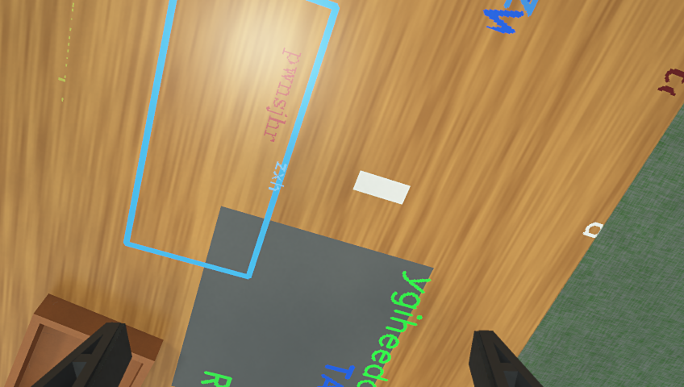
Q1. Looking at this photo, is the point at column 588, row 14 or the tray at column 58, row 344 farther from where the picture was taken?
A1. tray at column 58, row 344

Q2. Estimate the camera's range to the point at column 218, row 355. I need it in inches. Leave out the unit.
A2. 13.4

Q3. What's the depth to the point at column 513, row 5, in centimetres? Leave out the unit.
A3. 24.5

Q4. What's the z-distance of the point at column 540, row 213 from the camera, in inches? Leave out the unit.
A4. 11.5

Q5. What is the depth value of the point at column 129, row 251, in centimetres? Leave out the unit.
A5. 30.5

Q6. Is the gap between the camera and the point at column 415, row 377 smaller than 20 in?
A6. yes

